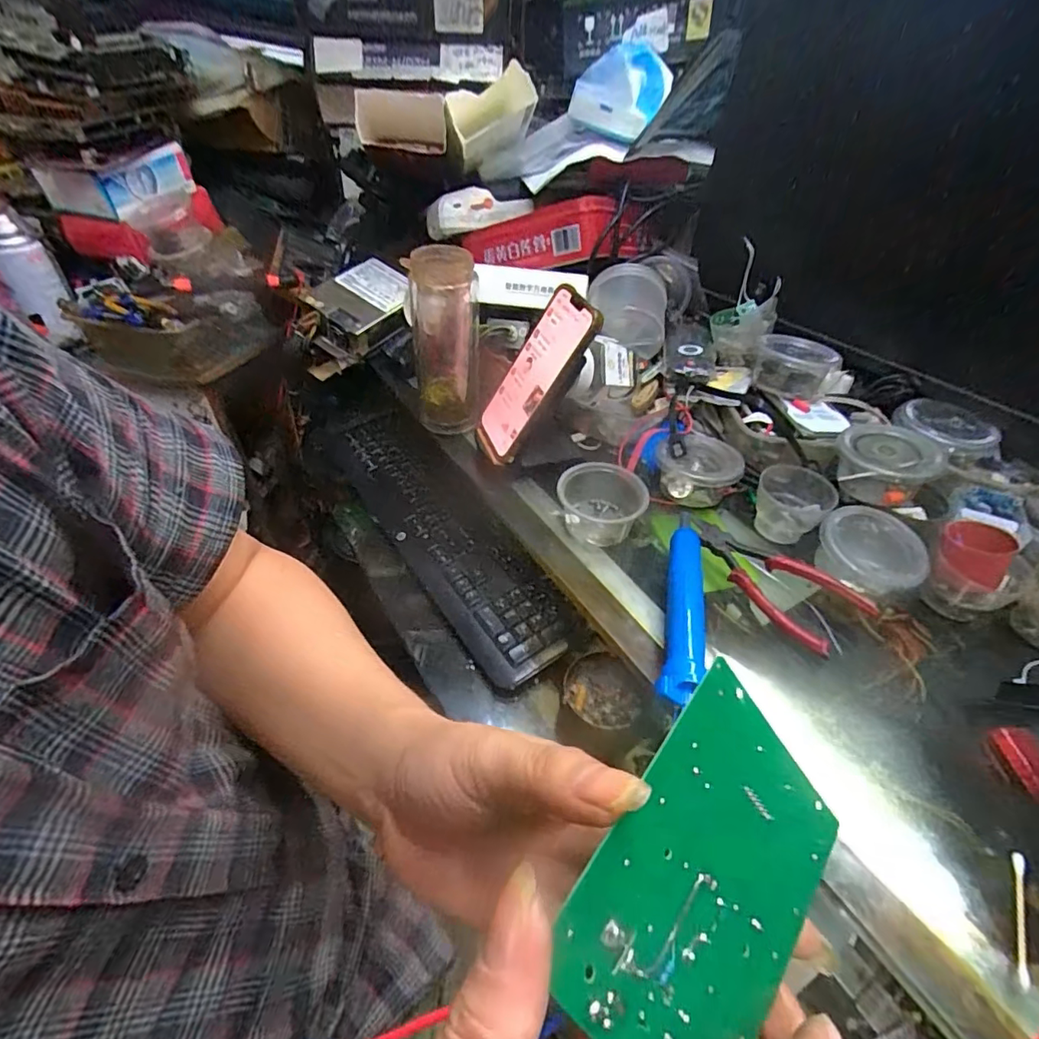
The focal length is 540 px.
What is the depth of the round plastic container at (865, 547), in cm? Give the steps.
Edges: (814, 559), (930, 559)
True span parallel to the image plane ≈ 9.7 cm
Apparent span = 930 − 814 = 116 px
Distance from the camera = focal length × true span ÷ apparent span = 540 × 9.7 ÷ 116 = 45.2 cm
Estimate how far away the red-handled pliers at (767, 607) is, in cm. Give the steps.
Edges: (699, 528), (880, 615)
True span parallel to the image plane ≈ 16.4 cm
Apparent span = √((880 − 699)² + (615 − 528)²) = 201 px
Distance from the camera = focal length × true span ÷ apparent span = 540 × 16.4 ÷ 201 = 44.1 cm
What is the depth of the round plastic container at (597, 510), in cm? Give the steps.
Edges: (557, 499), (649, 499)
True span parallel to the image plane ≈ 8.3 cm
Apparent span = 649 − 557 = 92 px
Distance from the camera = focal length × true span ÷ apparent span = 540 × 8.3 ÷ 92 = 48.7 cm
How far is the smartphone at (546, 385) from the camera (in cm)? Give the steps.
Edges: (585, 301), (490, 461)
True span parallel to the image plane ≈ 17.1 cm
Apparent span = √((585 − 490)² + (461 − 301)²) = 186 px
Distance from the camera = focal length × true span ÷ apparent span = 540 × 17.1 ÷ 186 = 49.6 cm
